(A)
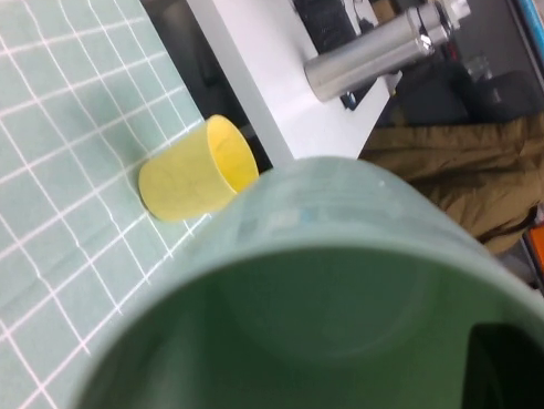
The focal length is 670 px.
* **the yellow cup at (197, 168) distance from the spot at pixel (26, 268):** 6.1 inches.
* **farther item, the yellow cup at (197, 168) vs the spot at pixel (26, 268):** The yellow cup at (197, 168).
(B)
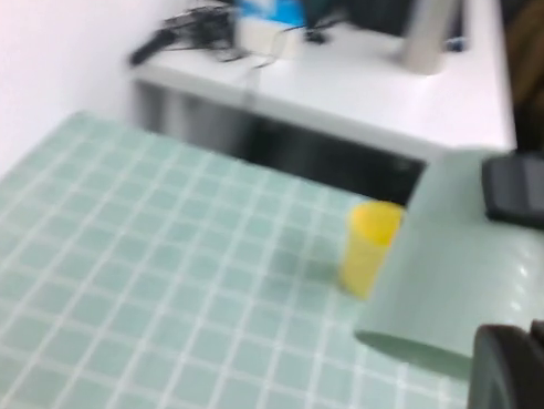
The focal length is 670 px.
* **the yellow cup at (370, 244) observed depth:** 25.5 inches.
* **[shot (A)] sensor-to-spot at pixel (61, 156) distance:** 19.5 inches.
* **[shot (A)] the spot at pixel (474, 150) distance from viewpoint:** 66.0 inches.
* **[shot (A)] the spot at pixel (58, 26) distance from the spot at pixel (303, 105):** 21.2 inches.
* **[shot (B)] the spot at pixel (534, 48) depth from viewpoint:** 64.8 inches.
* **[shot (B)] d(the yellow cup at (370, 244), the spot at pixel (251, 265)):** 5.4 inches.
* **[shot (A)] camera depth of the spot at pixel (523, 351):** 4.0 inches.
